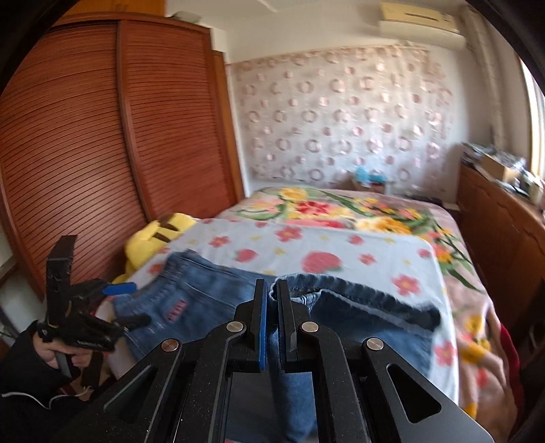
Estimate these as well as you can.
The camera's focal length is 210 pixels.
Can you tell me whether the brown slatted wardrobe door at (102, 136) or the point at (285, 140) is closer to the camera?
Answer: The brown slatted wardrobe door at (102, 136), I think.
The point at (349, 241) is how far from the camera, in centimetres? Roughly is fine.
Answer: Roughly 38 centimetres.
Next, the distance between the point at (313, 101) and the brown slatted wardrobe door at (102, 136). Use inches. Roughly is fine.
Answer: Just about 73 inches.
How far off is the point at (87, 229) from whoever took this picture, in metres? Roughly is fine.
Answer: The camera is 0.67 metres from the point at (87, 229).
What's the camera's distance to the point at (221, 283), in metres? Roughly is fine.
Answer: It's roughly 0.30 metres from the lens.
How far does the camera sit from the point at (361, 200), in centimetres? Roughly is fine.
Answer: Its depth is about 126 centimetres.
